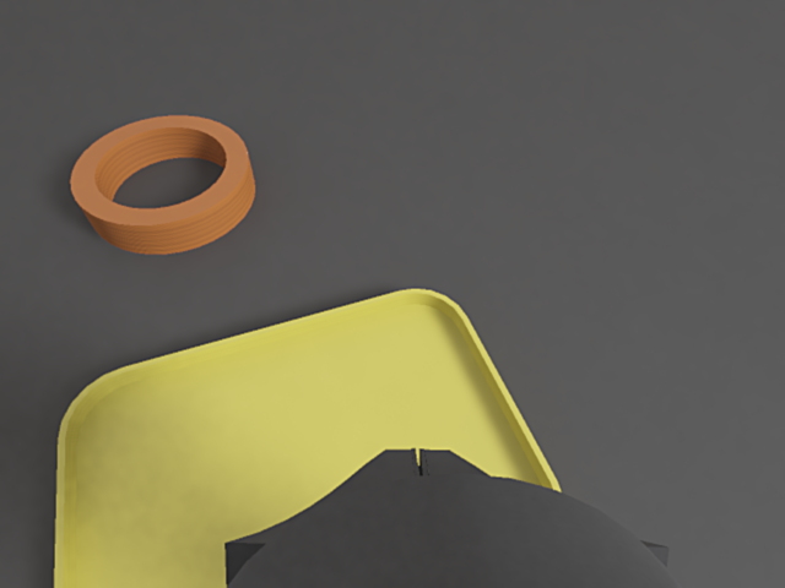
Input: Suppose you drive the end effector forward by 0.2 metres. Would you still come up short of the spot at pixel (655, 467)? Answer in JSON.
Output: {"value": false}
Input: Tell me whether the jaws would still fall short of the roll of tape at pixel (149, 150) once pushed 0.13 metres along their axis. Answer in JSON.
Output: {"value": true}
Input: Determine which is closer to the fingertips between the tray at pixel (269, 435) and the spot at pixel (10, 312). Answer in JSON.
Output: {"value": "tray"}
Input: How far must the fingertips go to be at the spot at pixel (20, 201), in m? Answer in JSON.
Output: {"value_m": 0.314}
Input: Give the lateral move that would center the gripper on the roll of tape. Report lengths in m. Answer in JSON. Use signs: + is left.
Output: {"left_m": 0.165}
